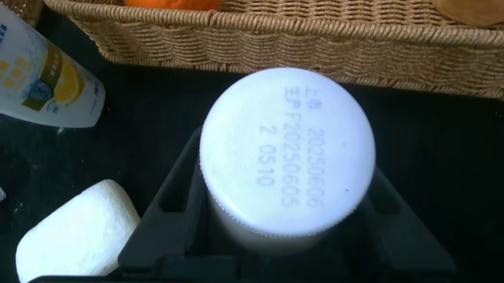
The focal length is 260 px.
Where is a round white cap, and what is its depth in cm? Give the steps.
Position in the image: (287, 145)
Edges: (287, 67), (287, 237)
Apparent size = 237 - 67 = 170 px
True size ≈ 5.4 cm
Depth = focal length * true size / apparent size = 260 * 5.4 / 170 = 8.3 cm
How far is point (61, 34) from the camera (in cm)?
25.6
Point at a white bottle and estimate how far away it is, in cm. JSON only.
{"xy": [51, 91], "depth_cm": 17.8}
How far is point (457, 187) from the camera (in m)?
0.185
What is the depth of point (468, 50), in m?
0.157
